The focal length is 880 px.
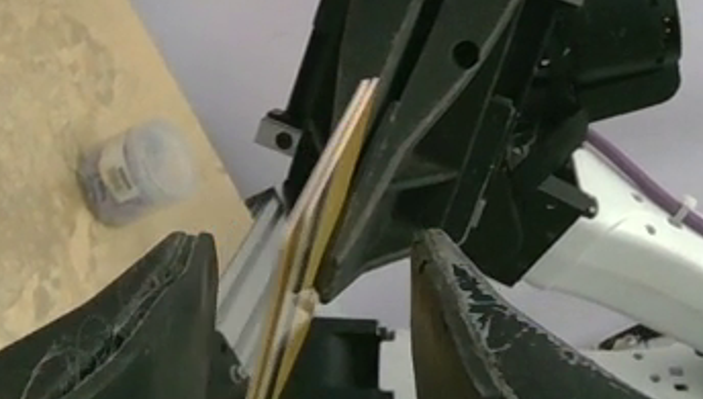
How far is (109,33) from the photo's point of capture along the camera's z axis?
2.204 feet

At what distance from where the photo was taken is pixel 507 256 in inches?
15.47

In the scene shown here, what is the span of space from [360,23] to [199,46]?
53.5 cm

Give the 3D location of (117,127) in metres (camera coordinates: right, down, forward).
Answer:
(-0.172, -0.054, 0.645)

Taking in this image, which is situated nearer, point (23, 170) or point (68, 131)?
point (23, 170)

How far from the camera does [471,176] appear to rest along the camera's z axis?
0.28 m

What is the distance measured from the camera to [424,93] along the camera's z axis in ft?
0.79

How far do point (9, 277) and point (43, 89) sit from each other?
0.471 ft

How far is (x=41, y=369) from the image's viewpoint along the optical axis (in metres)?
0.09

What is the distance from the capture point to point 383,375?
52.8cm

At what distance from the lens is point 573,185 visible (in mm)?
396

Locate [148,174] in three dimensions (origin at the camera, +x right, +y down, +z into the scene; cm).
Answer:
(-13.2, -1.7, 57.3)

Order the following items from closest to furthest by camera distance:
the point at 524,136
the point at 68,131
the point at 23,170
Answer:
the point at 524,136 → the point at 23,170 → the point at 68,131

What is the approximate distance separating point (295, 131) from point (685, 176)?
583 mm

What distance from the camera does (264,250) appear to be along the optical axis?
0.78 metres

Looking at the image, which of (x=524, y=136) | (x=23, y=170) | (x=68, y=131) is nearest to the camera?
(x=524, y=136)

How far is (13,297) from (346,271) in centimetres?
33.8

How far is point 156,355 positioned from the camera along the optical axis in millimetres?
98

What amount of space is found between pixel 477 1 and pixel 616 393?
18.4 cm

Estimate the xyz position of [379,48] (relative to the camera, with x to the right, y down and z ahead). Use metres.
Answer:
(0.008, -0.043, 0.247)

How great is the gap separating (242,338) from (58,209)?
0.650ft
